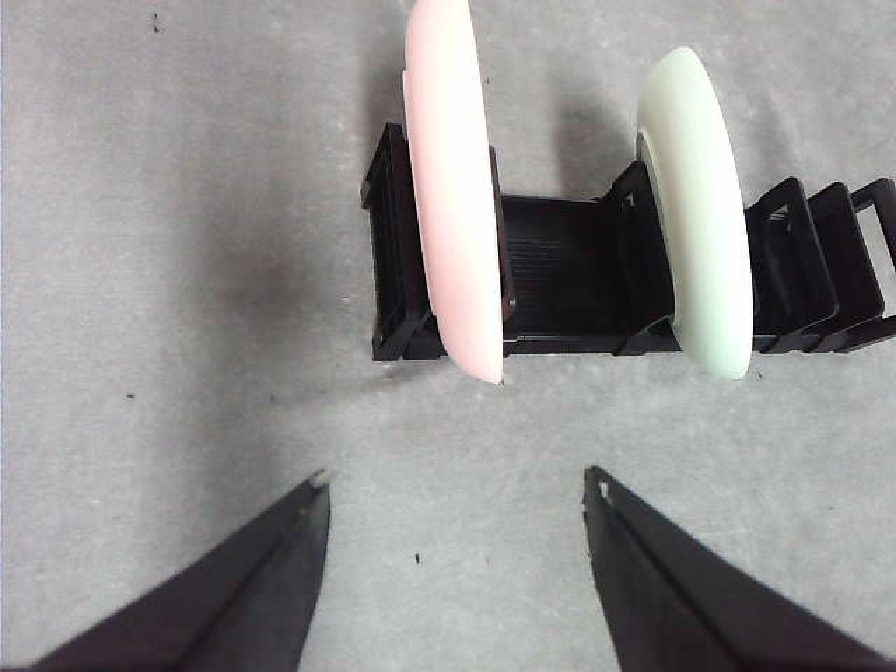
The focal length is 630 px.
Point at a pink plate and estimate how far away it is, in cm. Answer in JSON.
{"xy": [457, 184], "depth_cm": 25.2}
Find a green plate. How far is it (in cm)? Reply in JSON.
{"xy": [695, 209], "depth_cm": 31.0}
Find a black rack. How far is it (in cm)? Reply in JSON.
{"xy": [562, 266], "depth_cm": 45.4}
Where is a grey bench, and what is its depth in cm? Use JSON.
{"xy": [182, 252], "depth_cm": 37.7}
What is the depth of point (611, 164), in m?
0.512
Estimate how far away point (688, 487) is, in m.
0.436
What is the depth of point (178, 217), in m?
0.383
